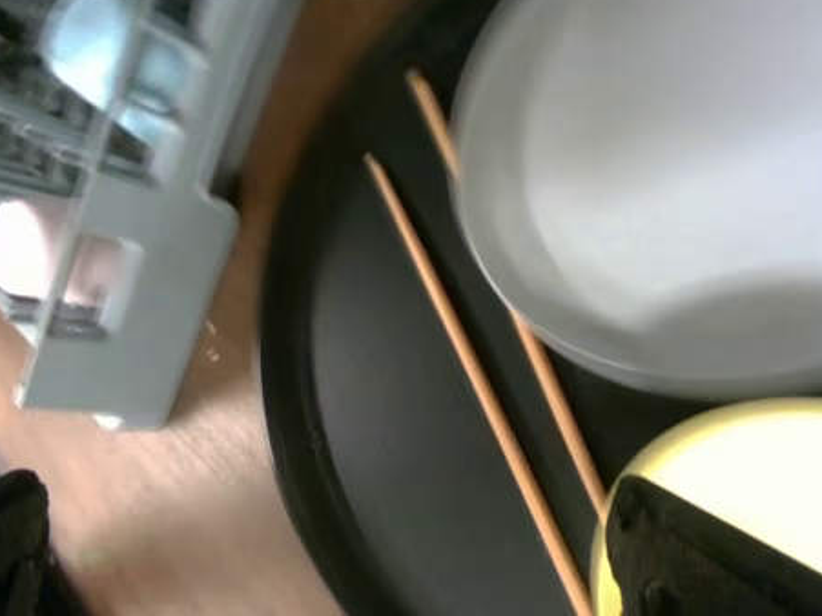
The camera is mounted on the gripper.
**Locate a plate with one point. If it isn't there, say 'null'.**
(x=713, y=163)

